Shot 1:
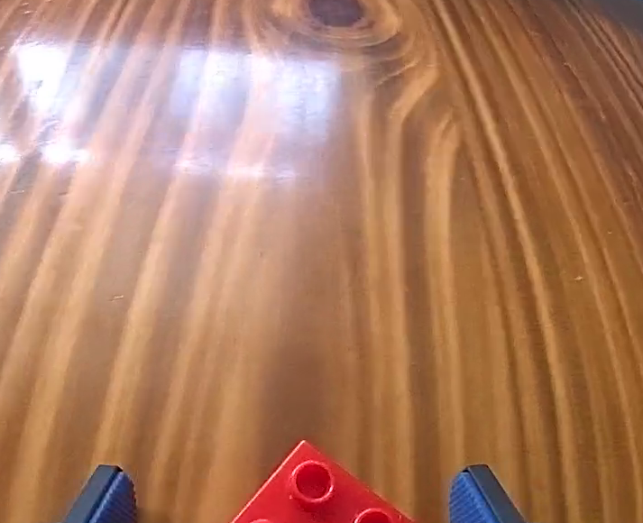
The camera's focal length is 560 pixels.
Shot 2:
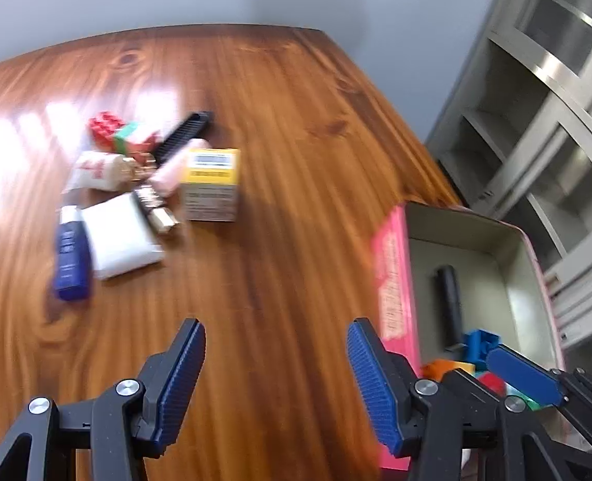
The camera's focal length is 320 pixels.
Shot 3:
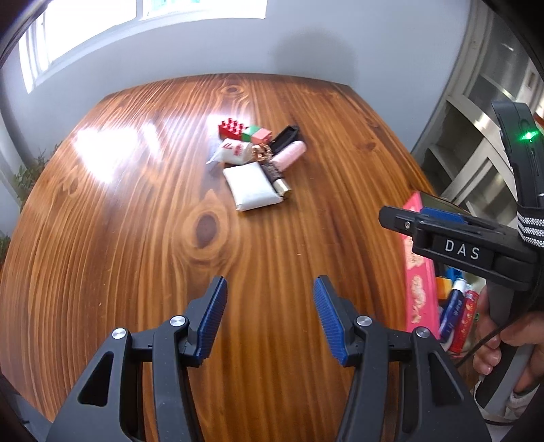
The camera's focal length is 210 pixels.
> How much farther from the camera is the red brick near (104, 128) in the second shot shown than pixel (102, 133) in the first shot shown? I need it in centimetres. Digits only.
12.2
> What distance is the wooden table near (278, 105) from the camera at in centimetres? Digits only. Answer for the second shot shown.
41.7
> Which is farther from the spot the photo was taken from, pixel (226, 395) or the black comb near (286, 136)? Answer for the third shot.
black comb near (286, 136)
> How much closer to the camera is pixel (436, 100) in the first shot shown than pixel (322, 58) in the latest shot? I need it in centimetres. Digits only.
37.4
